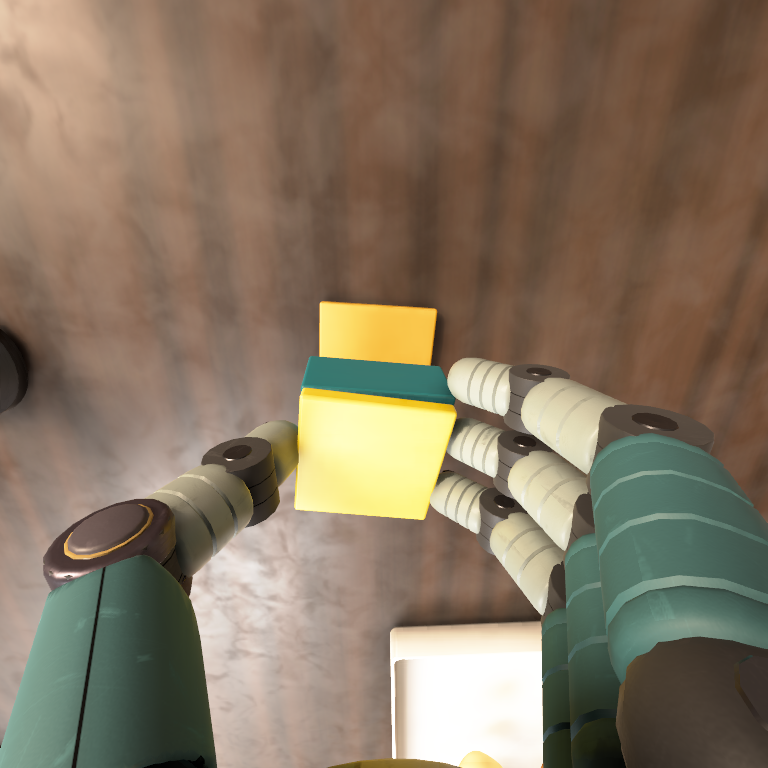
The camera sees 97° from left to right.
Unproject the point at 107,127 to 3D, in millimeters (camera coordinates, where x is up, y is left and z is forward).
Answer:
(167, 180, 221)

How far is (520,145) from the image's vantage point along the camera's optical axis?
23.1cm

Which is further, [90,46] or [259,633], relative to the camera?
[259,633]

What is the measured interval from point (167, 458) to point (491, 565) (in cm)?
33.9

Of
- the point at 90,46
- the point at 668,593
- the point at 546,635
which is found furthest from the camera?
the point at 90,46

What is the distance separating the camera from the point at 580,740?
72mm

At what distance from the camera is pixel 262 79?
0.215 meters

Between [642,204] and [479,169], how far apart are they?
4.83 inches

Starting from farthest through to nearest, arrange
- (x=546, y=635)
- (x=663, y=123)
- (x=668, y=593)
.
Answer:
(x=663, y=123), (x=546, y=635), (x=668, y=593)

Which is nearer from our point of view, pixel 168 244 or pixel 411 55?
pixel 411 55

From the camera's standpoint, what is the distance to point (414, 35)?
0.210 meters

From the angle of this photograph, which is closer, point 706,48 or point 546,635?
point 546,635

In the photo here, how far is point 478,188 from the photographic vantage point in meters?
0.240

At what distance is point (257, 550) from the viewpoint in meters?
0.347

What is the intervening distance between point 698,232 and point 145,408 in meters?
0.459

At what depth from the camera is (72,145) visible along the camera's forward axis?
0.224 metres

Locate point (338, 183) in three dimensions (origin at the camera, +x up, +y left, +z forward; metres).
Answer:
(0.139, 0.032, 0.236)

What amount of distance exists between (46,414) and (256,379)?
0.600 ft

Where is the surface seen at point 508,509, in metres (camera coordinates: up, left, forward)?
(-0.065, -0.065, 0.177)

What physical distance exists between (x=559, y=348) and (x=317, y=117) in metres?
0.245

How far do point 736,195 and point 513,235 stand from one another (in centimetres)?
16.1

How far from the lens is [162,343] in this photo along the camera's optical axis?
271 millimetres

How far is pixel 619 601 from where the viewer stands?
0.203 feet
